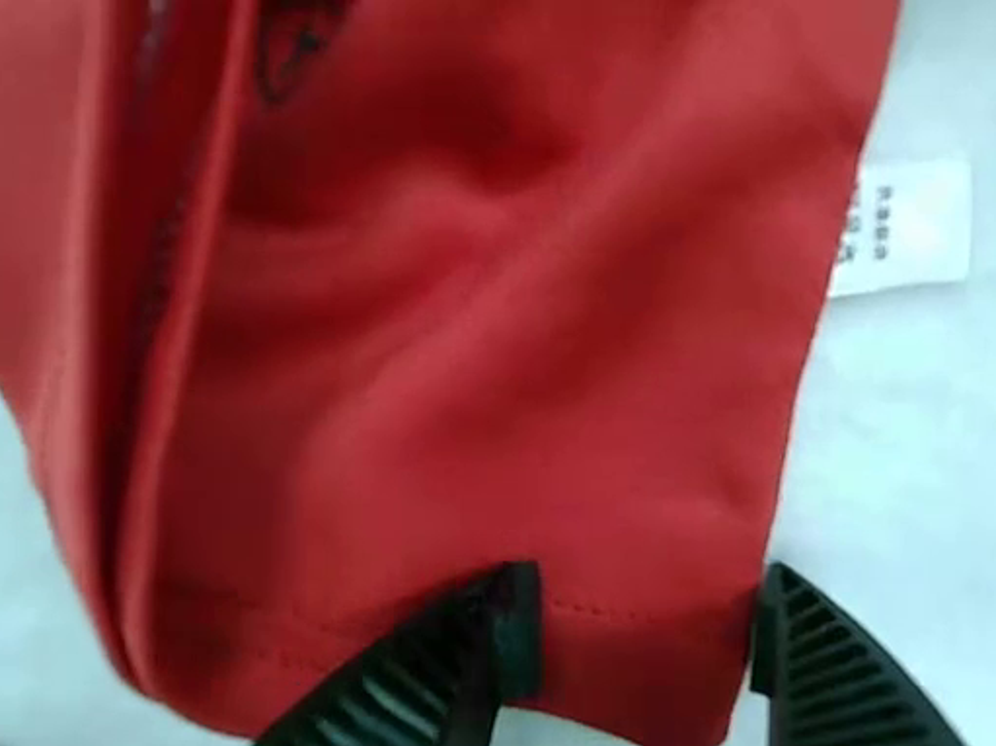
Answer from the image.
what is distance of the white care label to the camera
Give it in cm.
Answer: 10.4 centimetres
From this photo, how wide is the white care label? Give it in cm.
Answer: 1.4 centimetres
